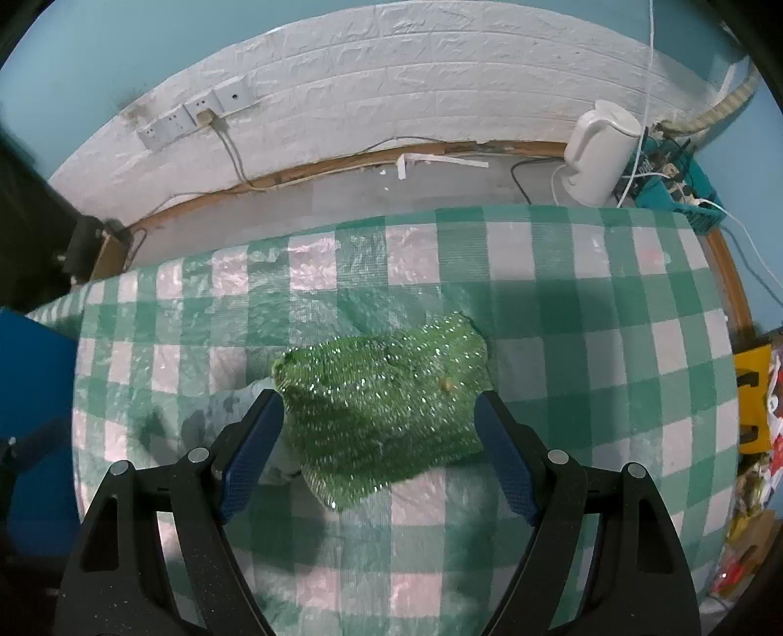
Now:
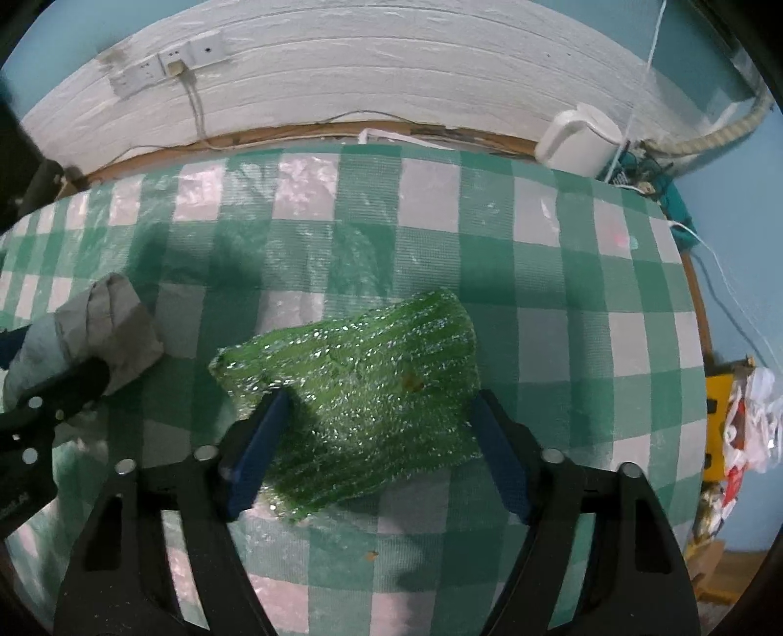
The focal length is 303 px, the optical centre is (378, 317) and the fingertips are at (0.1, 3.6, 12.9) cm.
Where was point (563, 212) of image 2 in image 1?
[609, 244]
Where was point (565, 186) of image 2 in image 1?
[610, 220]
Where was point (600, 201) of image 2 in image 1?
[636, 228]
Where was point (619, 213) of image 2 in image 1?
[653, 234]
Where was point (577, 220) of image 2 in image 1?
[621, 249]
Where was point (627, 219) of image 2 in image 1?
[660, 238]
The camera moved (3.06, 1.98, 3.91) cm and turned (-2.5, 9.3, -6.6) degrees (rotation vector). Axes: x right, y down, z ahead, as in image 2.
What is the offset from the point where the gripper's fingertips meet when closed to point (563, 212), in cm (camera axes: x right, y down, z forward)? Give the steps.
In image 1: (609, 244)
Lens distortion: too large to triangulate
Depth ≈ 13.9 cm
Right of the camera ≈ 10.3 cm
Down from the camera ≈ -5.9 cm
From the fingertips = (right, down, depth) - fingertips = (10.3, -5.9, 13.9) - (0.1, 3.6, 12.9) = (10.2, -9.5, 1.0) cm
Is that point where the fingertips would close? no
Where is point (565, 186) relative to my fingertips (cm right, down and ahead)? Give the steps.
In image 1: (610, 220)
Lens distortion: too large to triangulate
Depth ≈ 13.9 cm
Right of the camera ≈ 10.8 cm
Down from the camera ≈ -7.6 cm
From the fingertips = (right, down, depth) - fingertips = (10.8, -7.6, 13.9) - (0.1, 3.6, 12.9) = (10.7, -11.2, 1.0) cm
Is that point where the fingertips would close? no
